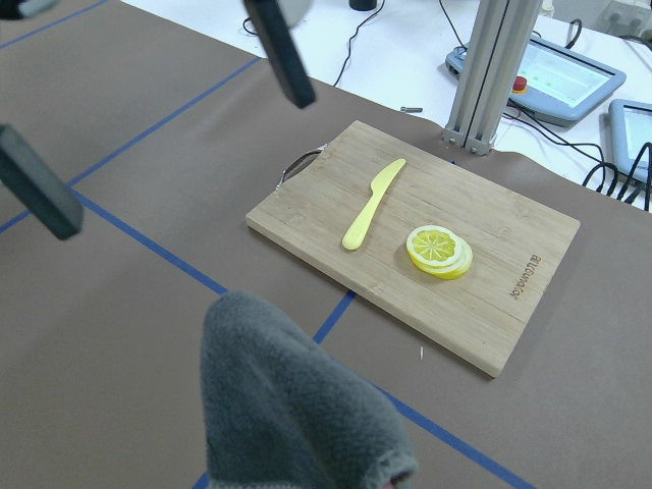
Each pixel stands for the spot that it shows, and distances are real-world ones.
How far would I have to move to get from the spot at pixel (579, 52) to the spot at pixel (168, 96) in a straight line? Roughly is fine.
approx. 871 millimeters
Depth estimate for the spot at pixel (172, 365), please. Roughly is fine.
approx. 461 millimeters
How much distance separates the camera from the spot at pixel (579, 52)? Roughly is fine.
approx. 1029 millimeters
